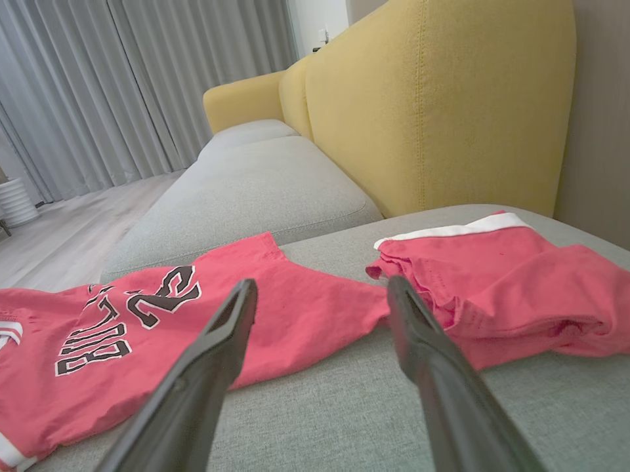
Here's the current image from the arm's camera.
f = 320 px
estimated depth of the jersey at (160, 328) - 284mm.
the surface at (587, 30) z distance from camera - 510mm.
real distance the jersey at (160, 328) to the surface at (6, 208) - 3266mm.
